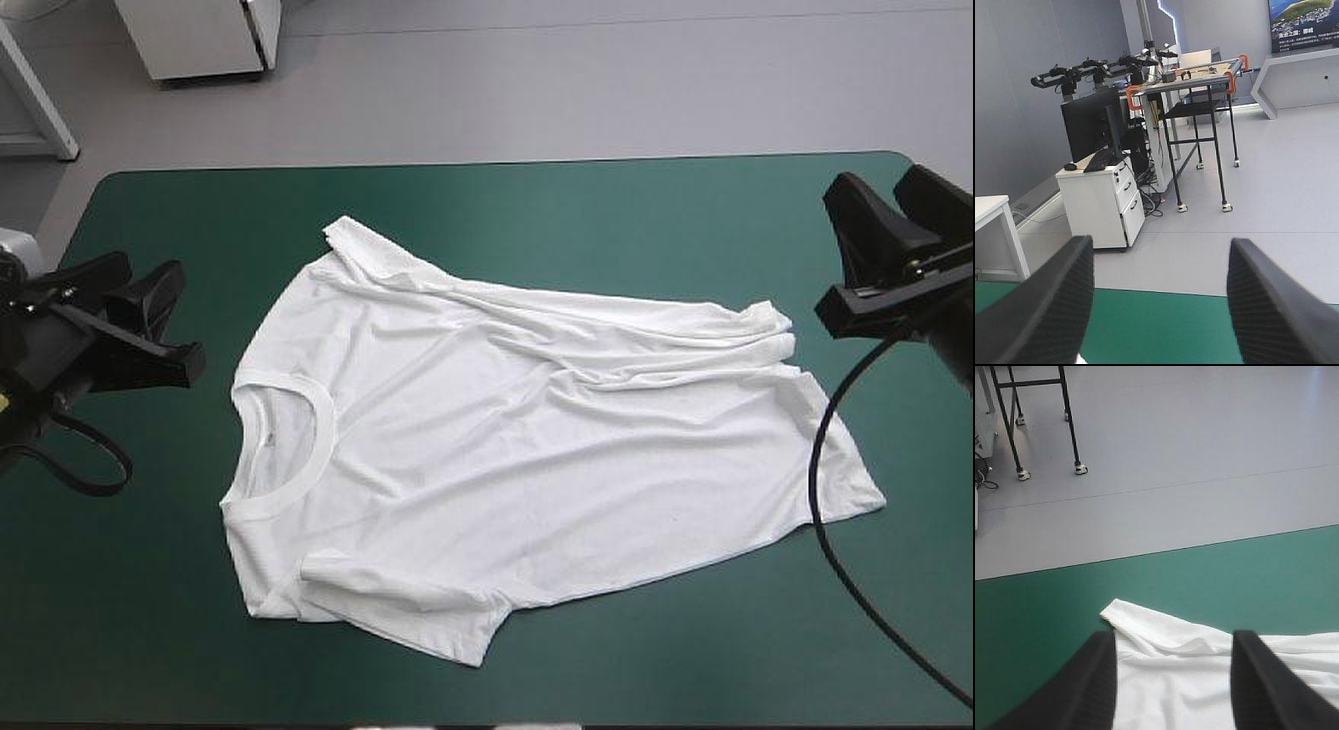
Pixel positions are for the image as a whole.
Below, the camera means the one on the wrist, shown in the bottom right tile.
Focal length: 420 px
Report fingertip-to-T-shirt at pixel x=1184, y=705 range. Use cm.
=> 41.9 centimetres
